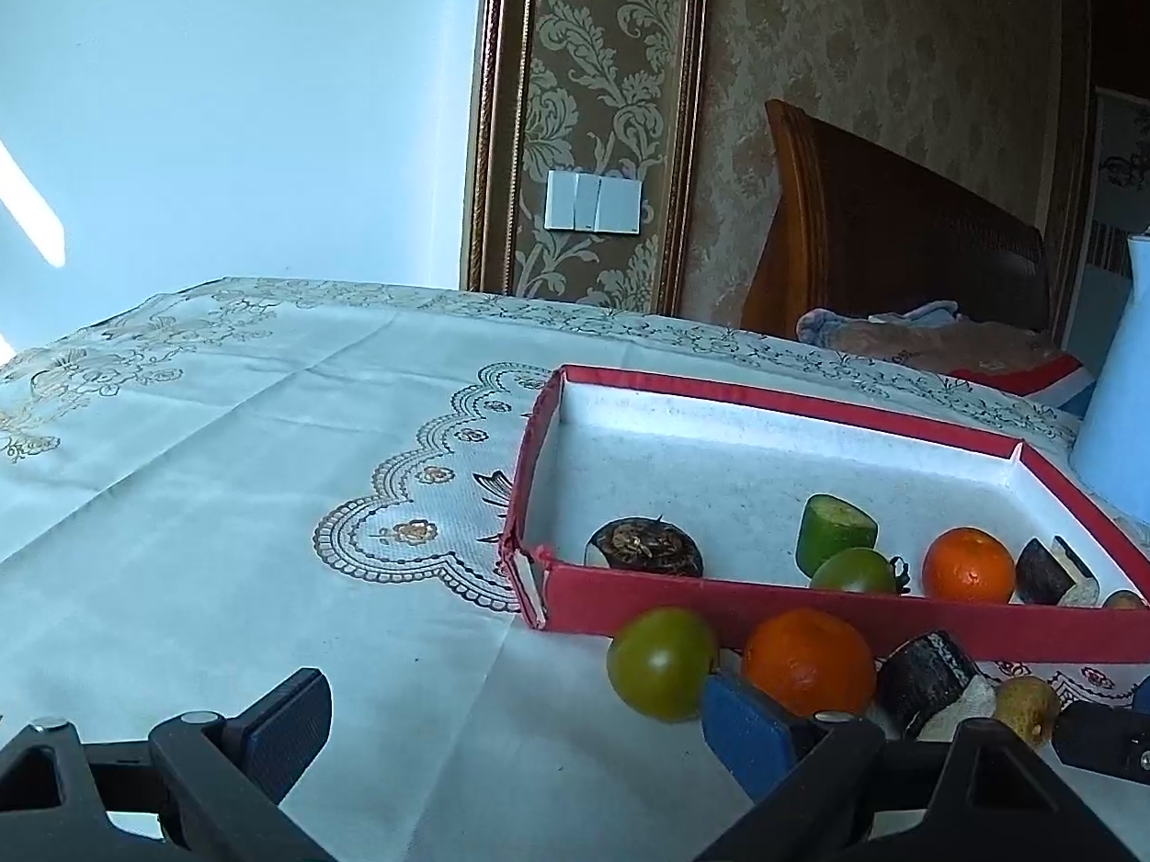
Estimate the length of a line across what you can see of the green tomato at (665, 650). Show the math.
Actual size ~ 3.3 cm
Edge pixels: (640, 713), (682, 608)
Size in the image = sqrt((682 - 640)**2 + (713 - 608)**2) = 113 px
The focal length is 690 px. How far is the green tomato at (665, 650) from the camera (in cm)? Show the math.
Depth = focal length * actual size / size in the image = 690 * 3.3 / 113 = 20.2 cm
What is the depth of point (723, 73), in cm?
103.2
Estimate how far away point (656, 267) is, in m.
1.093
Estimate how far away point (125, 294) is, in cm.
77.1
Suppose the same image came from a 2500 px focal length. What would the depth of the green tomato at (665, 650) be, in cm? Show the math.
Depth = focal length * actual size / size in the image = 2500 * 3.3 / 113 = 73.0 cm
